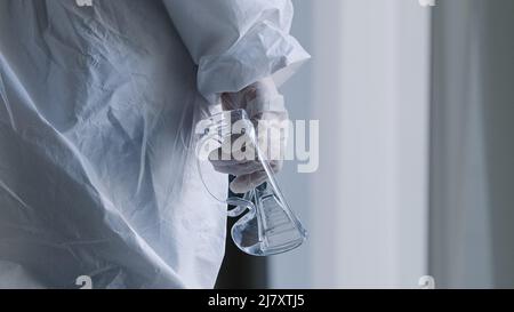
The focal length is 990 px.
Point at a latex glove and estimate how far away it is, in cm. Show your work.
Pixel: (265, 130)
Edge pixels: (242, 192), (268, 78)
Span in pixels = sqrt((268 - 242)**2 + (192 - 78)**2) = 117 px
Real span ~ 11.8 cm
Depth = focal length * real span / span in pixels = 990 * 11.8 / 117 = 99.8 cm
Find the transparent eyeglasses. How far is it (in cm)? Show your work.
Pixel: (257, 202)
Edge pixels: (214, 116), (280, 253)
Span in pixels = sqrt((280 - 214)**2 + (253 - 116)**2) = 152 px
Real span ~ 15.3 cm
Depth = focal length * real span / span in pixels = 990 * 15.3 / 152 = 99.7 cm
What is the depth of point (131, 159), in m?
0.959
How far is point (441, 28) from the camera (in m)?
1.126
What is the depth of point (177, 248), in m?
0.974
